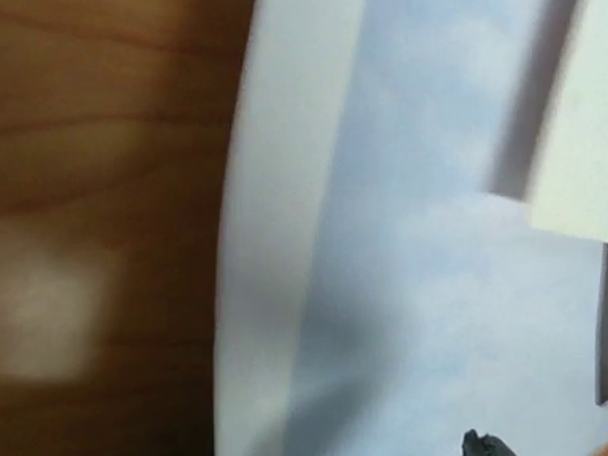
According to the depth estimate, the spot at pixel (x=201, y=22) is 71 mm from the camera.
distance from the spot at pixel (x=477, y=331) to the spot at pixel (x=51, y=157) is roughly 102 mm
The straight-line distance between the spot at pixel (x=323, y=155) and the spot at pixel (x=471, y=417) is 93 mm.
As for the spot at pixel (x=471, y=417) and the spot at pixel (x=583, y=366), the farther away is the spot at pixel (x=583, y=366).
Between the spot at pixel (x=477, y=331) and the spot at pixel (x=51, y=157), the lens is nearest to the spot at pixel (x=51, y=157).
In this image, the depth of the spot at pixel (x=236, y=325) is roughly 84 mm.
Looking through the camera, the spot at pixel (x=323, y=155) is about 87 mm away.
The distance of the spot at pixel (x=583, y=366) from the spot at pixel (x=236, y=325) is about 166 mm.
